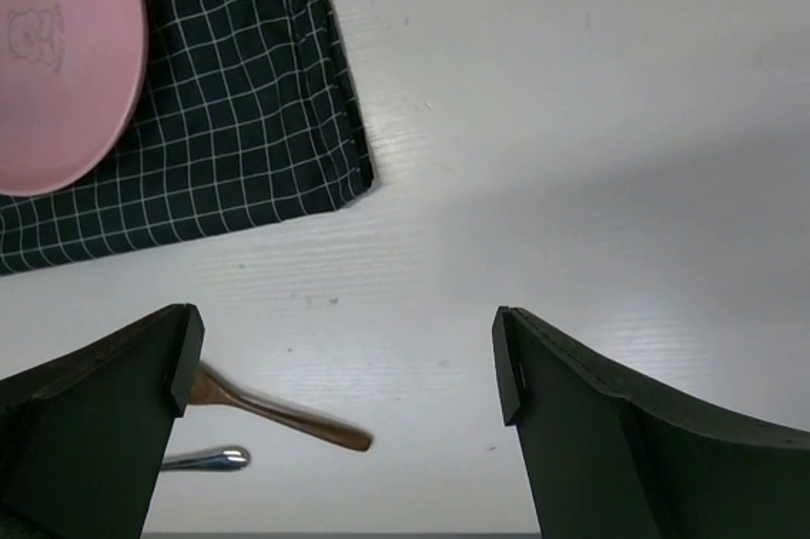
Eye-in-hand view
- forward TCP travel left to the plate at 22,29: 9.9 inches
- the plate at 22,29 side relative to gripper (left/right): left
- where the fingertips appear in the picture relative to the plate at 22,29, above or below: below
